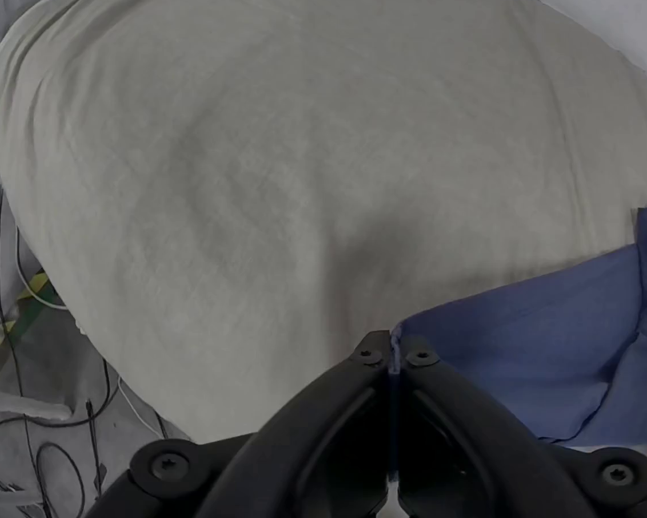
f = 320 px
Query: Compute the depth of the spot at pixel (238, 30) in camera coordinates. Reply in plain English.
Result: The camera is 29.9 centimetres from the spot at pixel (238, 30).
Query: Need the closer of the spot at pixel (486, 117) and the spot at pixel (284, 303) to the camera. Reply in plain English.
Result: The spot at pixel (284, 303) is closer to the camera.
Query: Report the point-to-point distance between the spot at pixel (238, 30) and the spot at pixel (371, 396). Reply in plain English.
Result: roughly 37.5 centimetres
